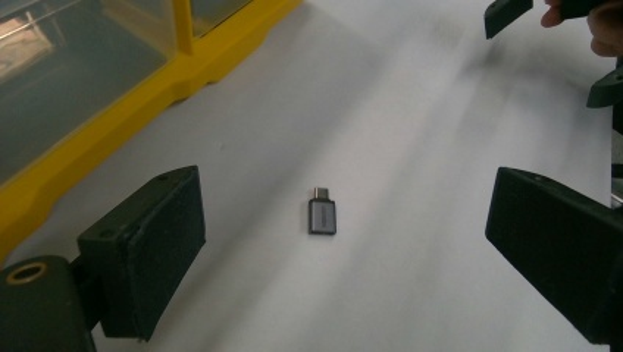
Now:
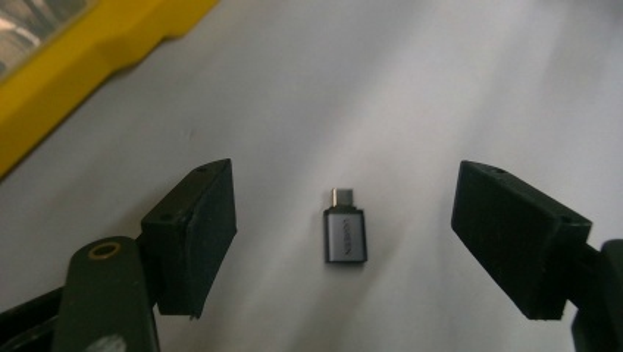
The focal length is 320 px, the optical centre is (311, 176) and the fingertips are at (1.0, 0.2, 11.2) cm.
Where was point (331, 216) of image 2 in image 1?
[314, 203]
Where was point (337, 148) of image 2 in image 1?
[319, 162]
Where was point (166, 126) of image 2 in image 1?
[204, 141]
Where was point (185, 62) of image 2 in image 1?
[219, 99]
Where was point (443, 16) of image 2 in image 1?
[394, 83]
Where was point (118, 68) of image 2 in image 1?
[176, 100]
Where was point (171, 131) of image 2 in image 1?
[207, 144]
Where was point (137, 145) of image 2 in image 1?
[183, 152]
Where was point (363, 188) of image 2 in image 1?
[335, 188]
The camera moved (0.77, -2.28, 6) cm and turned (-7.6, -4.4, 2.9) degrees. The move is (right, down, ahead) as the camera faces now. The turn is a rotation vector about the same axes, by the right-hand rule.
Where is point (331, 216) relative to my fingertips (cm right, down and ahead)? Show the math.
Same point in image 1: (314, 203)
Lens distortion: small
Corrected for the turn = (314, 203) rotated by (7.6, 4.4, -2.9) degrees = (339, 160)
Shift in y = 160 - 216 = -56 px
Pixels from centre = 160 - 176 = -16 px
Depth = (focal length * move down - pixels from centre * move ahead) / shift = (320 * (-2.28) - (-16) * 6) / (-56) = (-729.6 - (-96)) / (-56) = -633.6 / (-56) = 11.3 cm
Right of the camera = (x - centre x) * depth / focal length = (331 - 311) * 11.3 / 320 = 0.7 cm
Down from the camera = (y - centre y) * depth / focal length = (216 - 176) * 11.3 / 320 = 1.4 cm
Offset = (right, down, depth) - fingertips = (0.7, 1.4, 11.3) - (1.0, 0.2, 11.2) = (-0.3, 1.2, 0.1) cm
Would the fingertips close on that exact spot? maybe
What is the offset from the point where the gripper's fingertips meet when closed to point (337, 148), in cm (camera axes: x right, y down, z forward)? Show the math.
Same point in image 1: (319, 162)
Lens distortion: small
Corrected for the turn = (319, 162) rotated by (7.6, 4.4, -2.9) degrees = (342, 118)
Shift in y = 118 - 148 = -30 px
Pixels from centre = 118 - 176 = -58 px
Depth = (focal length * move down - pixels from centre * move ahead) / shift = (320 * (-2.28) - (-58) * 6) / (-30) = (-729.6 - (-348)) / (-30) = -381.6 / (-30) = 12.7 cm
Right of the camera = (x - centre x) * depth / focal length = (337 - 311) * 12.7 / 320 = 1.0 cm
Down from the camera = (y - centre y) * depth / focal length = (148 - 176) * 12.7 / 320 = -1.1 cm
Offset = (right, down, depth) - fingertips = (1.0, -1.1, 12.7) - (1.0, 0.2, 11.2) = (0.0, -1.3, 1.5) cm
Would the fingertips close on that exact spot? no
